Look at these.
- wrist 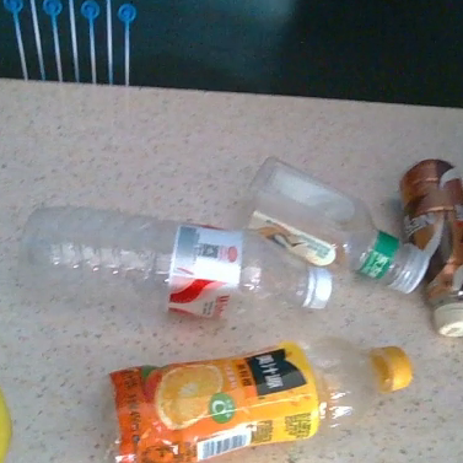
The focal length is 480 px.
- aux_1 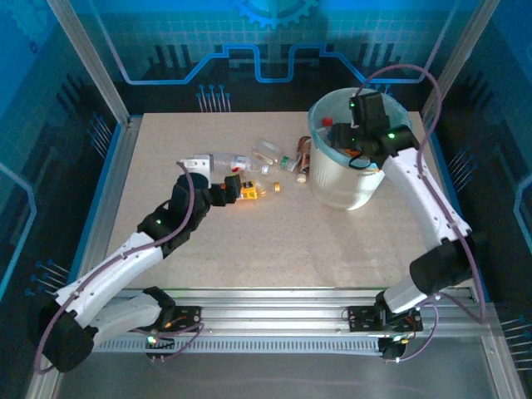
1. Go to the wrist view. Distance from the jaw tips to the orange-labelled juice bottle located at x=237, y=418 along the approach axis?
around 0.132m
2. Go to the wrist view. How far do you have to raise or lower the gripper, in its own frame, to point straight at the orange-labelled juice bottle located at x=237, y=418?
down: 0.145m
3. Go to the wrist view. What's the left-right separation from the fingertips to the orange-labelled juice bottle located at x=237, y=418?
left: 0.003m
